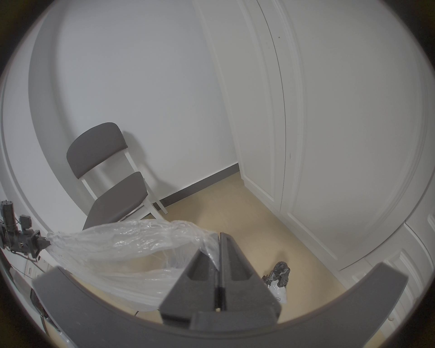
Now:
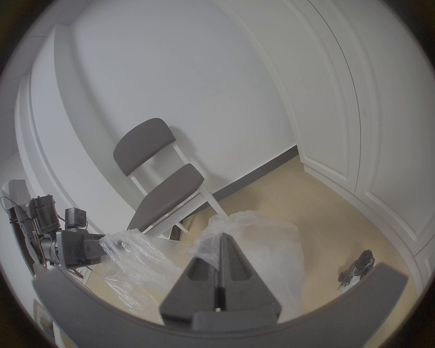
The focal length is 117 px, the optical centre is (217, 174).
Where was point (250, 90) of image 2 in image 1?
[206, 108]
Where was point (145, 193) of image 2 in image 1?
[95, 197]
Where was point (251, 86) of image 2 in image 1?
[208, 104]
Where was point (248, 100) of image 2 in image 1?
[202, 117]
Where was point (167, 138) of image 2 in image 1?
[119, 145]
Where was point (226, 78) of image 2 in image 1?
[185, 93]
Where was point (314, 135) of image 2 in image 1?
[251, 160]
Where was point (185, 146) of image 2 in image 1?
[136, 152]
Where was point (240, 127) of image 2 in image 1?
[190, 141]
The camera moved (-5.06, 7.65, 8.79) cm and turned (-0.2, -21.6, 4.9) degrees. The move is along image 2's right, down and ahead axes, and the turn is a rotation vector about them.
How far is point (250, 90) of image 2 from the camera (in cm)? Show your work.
In image 1: (206, 108)
Lens distortion: too large to triangulate
Estimated depth ~ 64.8 cm
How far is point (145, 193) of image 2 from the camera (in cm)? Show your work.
In image 1: (95, 197)
Lens distortion: too large to triangulate
Estimated depth ~ 66.8 cm
